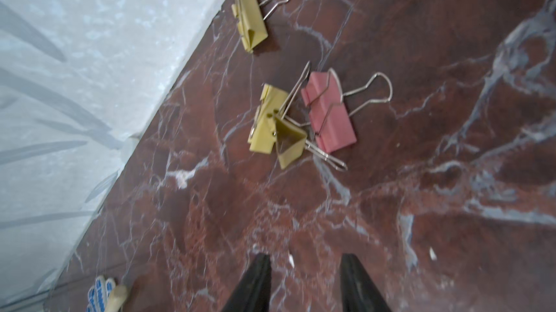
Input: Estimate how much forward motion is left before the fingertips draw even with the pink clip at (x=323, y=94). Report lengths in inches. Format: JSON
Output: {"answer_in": 3.2}
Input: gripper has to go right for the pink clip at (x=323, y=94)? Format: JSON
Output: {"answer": true}
